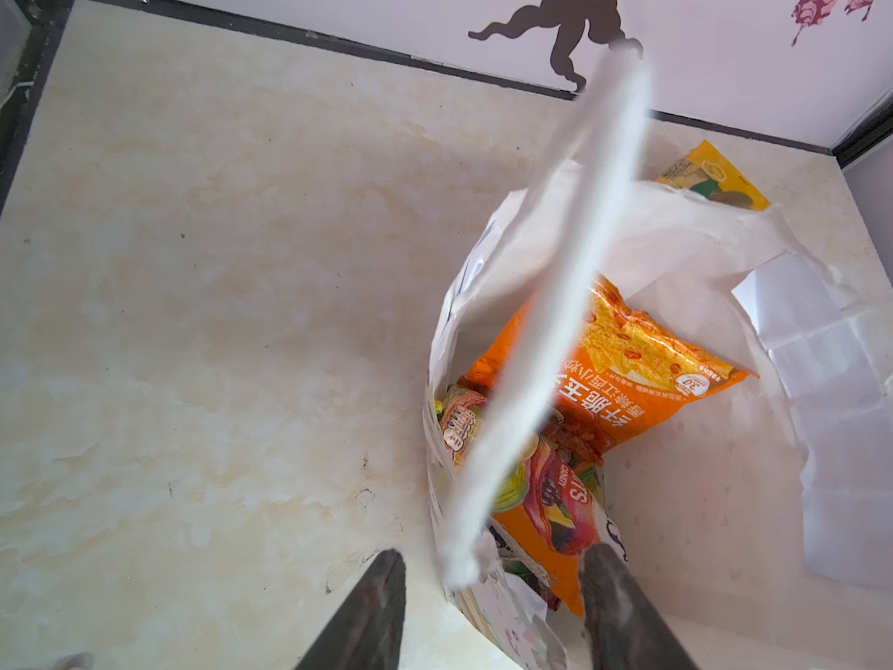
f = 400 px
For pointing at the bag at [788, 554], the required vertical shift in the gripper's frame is down.
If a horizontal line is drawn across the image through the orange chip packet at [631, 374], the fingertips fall below it.
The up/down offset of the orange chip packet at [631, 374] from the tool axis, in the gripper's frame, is 0.04 metres down.
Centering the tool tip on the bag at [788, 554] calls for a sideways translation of 0.15 metres right.
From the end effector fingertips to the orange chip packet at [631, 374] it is 0.19 metres.
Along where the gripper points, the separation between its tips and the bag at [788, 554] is 0.07 metres.
